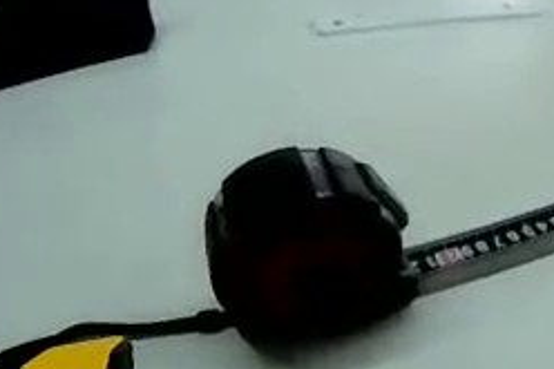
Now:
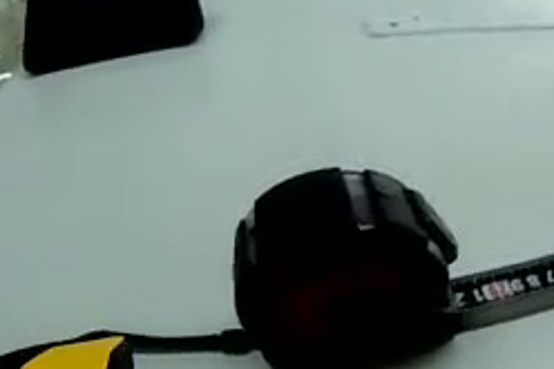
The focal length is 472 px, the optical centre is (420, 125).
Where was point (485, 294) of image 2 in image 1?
[438, 260]
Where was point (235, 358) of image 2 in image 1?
[211, 337]
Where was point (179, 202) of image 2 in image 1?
[146, 200]
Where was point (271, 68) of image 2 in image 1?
[223, 70]
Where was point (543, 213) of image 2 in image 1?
[490, 188]
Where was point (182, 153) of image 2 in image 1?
[144, 154]
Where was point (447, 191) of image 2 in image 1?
[398, 173]
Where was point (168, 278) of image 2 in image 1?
[141, 271]
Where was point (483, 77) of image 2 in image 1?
[427, 67]
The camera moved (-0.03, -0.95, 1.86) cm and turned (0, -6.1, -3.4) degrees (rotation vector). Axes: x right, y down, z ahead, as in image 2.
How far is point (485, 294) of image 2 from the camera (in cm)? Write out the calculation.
Same point in image 1: (438, 260)
Lens distortion: too large to triangulate
Estimated depth ≈ 21.8 cm
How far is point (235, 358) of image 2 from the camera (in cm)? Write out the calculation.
Same point in image 1: (211, 337)
Lens distortion: too large to triangulate
Estimated depth ≈ 18.7 cm
